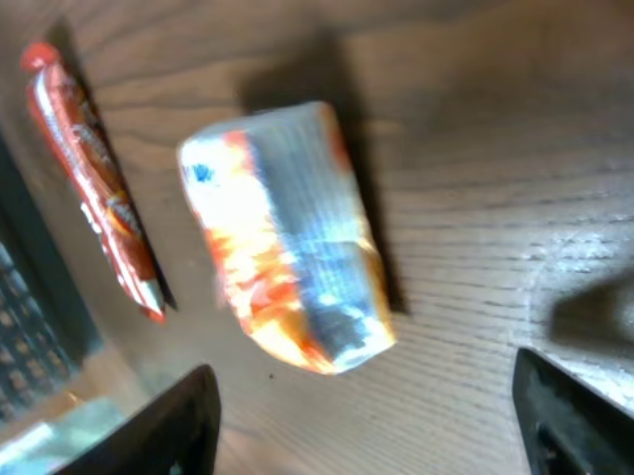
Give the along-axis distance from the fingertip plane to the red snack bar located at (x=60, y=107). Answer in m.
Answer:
0.162 m
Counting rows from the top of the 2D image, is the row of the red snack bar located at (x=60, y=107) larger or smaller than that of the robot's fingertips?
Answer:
smaller
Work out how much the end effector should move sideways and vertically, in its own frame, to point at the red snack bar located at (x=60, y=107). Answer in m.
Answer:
left 0.159 m and up 0.039 m
